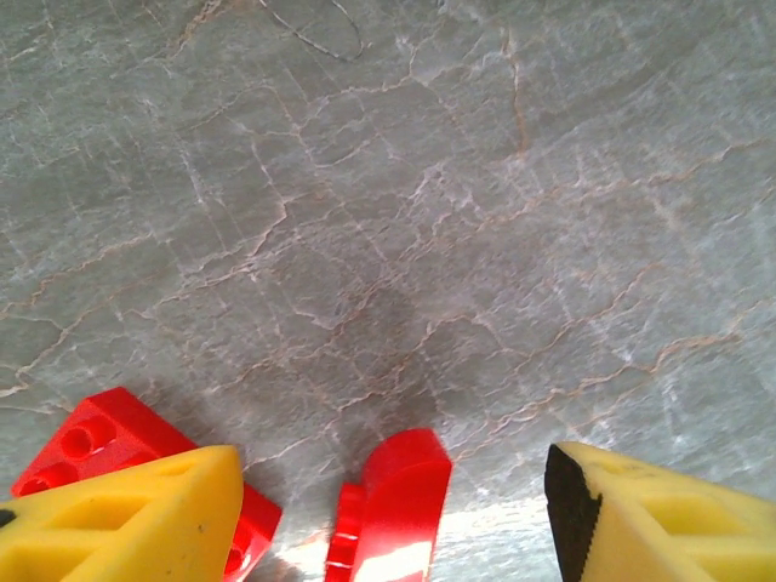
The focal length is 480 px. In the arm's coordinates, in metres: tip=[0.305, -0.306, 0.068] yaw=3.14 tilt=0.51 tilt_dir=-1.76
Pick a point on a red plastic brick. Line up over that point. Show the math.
Red plastic brick: at (383, 538)
Where the gripper would land: (372, 413)
Error right in the image: about 0.002 m
Error up in the image: about -0.030 m
Image right, in the arm's axes = (cos(yaw), sin(yaw)) = (cos(3.14), sin(3.14)) = (-1.000, 0.002)
Image up, in the arm's axes = (-sin(yaw), cos(yaw)) = (-0.002, -1.000)
Move = error right * image right + error up * image up = 0.002 * (-1.000, 0.002) + (-0.030) * (-0.002, -1.000) = (-0.002, 0.030) m
Goal = tip + move = (0.305, -0.306) + (-0.002, 0.030) = (0.303, -0.276) m
Length of the move = sqrt((-0.002)^2 + 0.030^2) = 0.030 m
Lined up before the move (within 0.02 m)? 0.030 >= 0.02, so no
